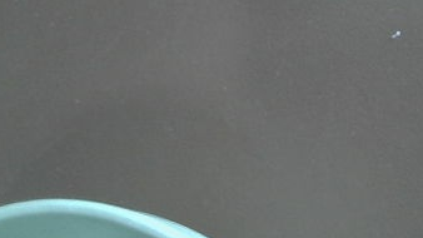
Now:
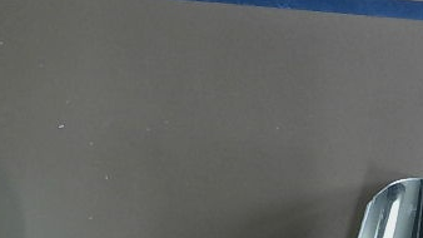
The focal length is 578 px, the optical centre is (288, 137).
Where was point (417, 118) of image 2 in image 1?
out of view
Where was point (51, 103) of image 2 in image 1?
[367, 1]
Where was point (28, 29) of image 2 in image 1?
out of view
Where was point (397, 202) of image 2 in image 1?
out of view
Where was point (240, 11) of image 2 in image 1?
out of view
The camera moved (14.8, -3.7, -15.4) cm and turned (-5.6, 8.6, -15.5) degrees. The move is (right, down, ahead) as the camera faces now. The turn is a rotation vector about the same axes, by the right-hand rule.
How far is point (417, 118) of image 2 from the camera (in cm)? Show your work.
Match in image 1: out of view, so can't triangulate
Estimated depth ≈ 31.3 cm
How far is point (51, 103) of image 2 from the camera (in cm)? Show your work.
Match in image 1: (367, 1)
Lens distortion: small
Corrected for the turn = (367, 1) rotated by (5.6, -8.6, 15.5) degrees = (323, -42)
Disparity in x = 323 − 51 = 272 px
Pixels from centre = 323 − 288 = 35 px
Depth = (focal length × move right − pixels from centre × move ahead) ÷ disparity = (578 × 14.8 − 35 × (-15.4)) ÷ 272 = (8554.4 − (-539)) ÷ 272 = 9093.4 ÷ 272 = 33.4 cm
